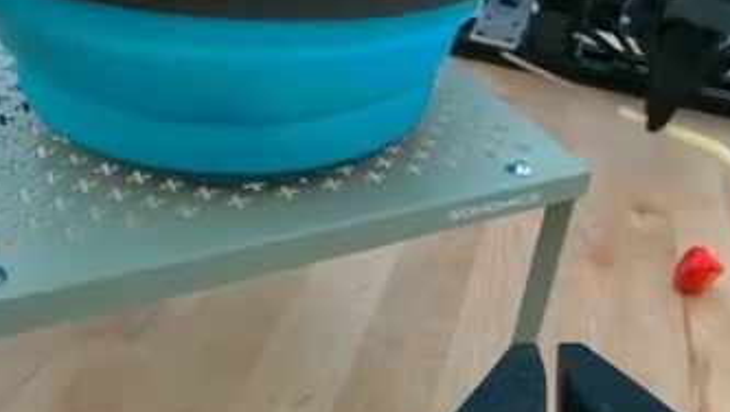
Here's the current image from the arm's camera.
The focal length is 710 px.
* **camera depth of the point at <636, 117>:** 678 millimetres
* **depth to the bowl near <189, 20>:** 178 millimetres
* **the point at <522, 360> camera depth:** 95 millimetres
* **the bowl near <189, 20> / the point at <185, 123> distance:** 42 millimetres
* **the point at <288, 198> observed depth:** 239 millimetres
* **the point at <270, 290> depth from viewpoint:** 438 millimetres
